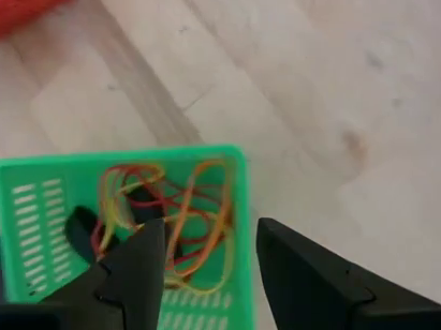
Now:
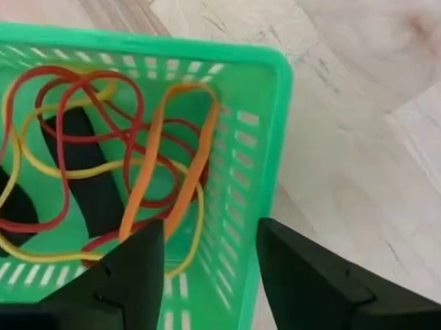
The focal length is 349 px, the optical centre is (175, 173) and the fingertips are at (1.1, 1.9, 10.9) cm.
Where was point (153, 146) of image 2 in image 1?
[185, 203]
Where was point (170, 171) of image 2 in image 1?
[203, 218]
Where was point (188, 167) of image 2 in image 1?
[217, 214]
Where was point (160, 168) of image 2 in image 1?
[196, 217]
